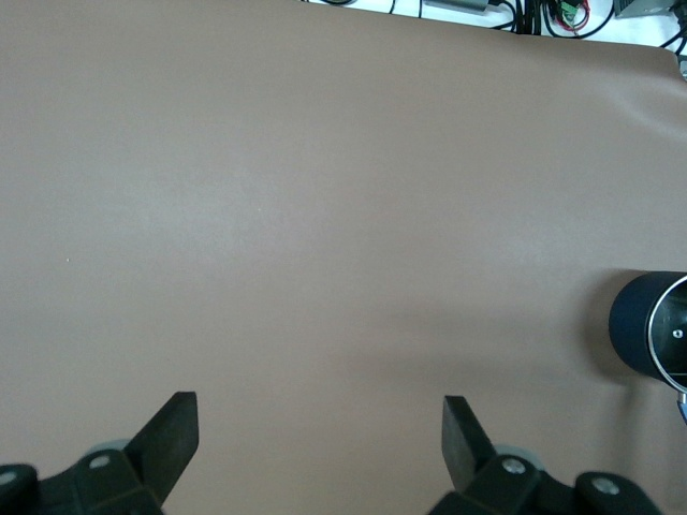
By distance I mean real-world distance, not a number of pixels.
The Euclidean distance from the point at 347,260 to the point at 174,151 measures two hundred ninety-eight millimetres.
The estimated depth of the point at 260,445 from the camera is six hundred seven millimetres.
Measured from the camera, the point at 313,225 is six hundred twelve millimetres away.
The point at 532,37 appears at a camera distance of six hundred eighteen millimetres.
